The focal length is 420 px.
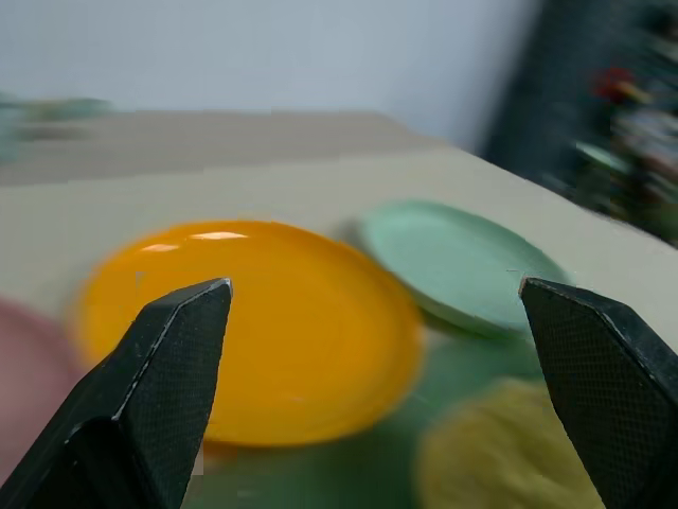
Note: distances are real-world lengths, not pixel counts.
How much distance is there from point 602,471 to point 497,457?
7.3 cm

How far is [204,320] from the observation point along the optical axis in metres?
0.084

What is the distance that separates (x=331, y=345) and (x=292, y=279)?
68mm

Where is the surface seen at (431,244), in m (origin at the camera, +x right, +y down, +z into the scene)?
(0.089, -0.011, 0.407)

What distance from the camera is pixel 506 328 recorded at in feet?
0.962

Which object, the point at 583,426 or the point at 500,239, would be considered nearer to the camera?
the point at 583,426

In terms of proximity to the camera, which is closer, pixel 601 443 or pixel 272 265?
pixel 601 443

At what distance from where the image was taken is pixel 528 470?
5.21 inches

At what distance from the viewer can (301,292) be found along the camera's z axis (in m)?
0.300

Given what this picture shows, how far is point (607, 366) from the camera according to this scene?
70 millimetres

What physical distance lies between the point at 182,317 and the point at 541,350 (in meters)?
0.076

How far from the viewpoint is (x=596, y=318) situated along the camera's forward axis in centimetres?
7.3

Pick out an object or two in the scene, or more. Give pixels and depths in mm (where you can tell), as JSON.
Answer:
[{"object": "mint green plate", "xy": [466, 266], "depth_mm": 387}, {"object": "pink plate", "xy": [27, 371]}, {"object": "tan table", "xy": [266, 175]}, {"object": "green mat", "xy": [319, 478]}, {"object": "orange-yellow plate", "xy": [255, 330]}]

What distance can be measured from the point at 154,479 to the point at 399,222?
375mm

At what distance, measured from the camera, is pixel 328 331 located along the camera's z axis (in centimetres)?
27.2

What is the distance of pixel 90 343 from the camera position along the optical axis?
20.0 centimetres

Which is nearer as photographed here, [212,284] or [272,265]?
[212,284]

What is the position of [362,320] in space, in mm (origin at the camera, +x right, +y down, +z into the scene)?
(16, 44, 286)
